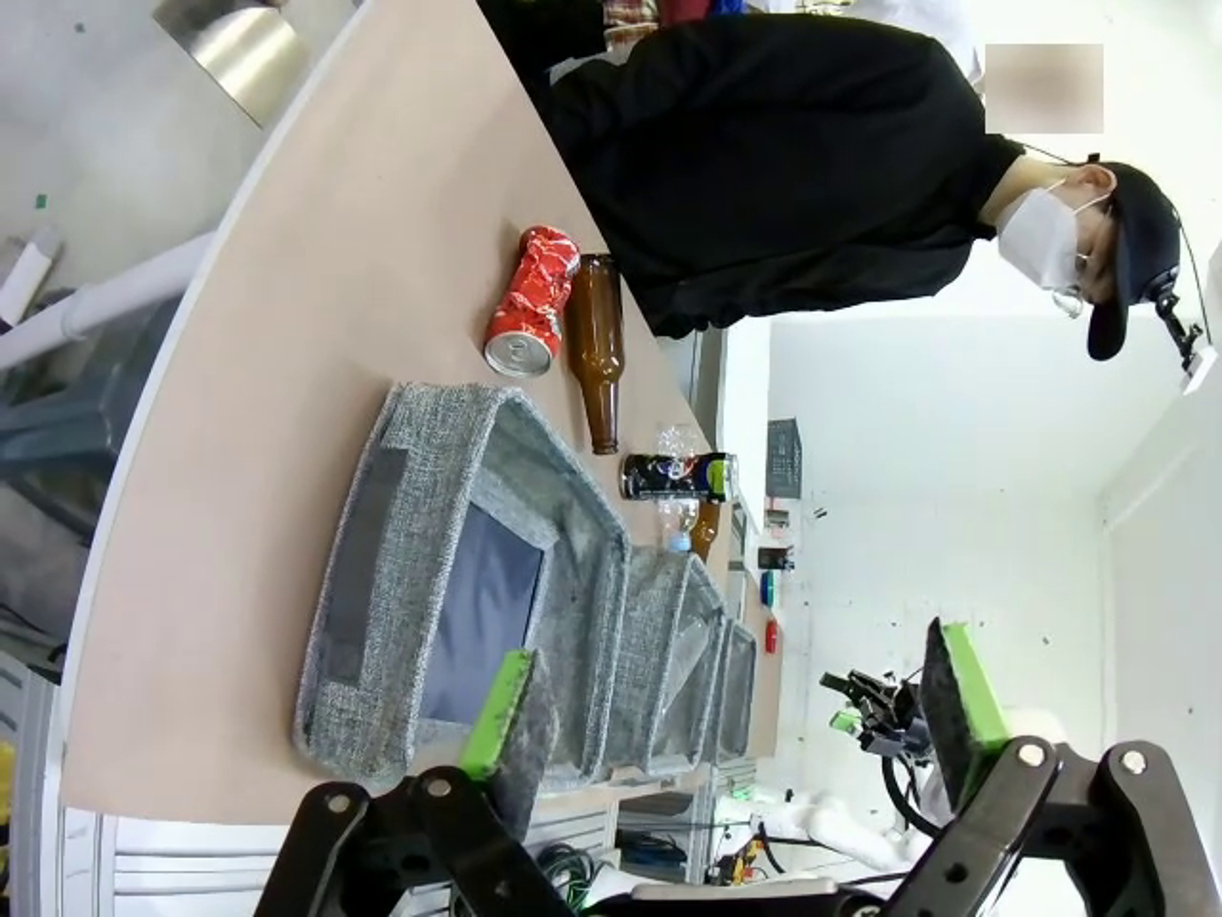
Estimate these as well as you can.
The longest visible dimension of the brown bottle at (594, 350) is 195 millimeters.
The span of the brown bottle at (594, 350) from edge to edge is 54 millimeters.
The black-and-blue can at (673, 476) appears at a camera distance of 789 millimeters.
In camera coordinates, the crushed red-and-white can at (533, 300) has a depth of 519 millimeters.
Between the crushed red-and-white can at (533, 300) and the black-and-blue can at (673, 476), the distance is 330 millimeters.
